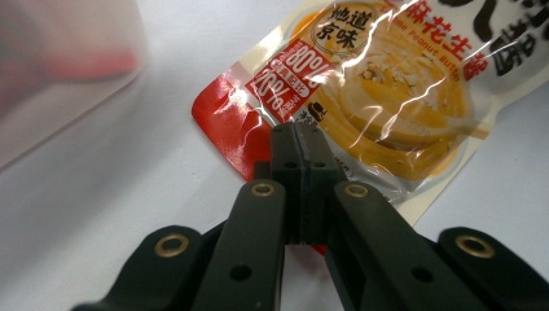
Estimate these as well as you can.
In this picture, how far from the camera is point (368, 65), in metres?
About 0.111 m.
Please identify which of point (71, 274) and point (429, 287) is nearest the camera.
Point (429, 287).
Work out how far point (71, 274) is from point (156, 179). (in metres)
About 0.040 m.
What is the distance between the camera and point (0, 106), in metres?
About 0.086 m.
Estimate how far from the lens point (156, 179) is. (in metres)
About 0.107 m.
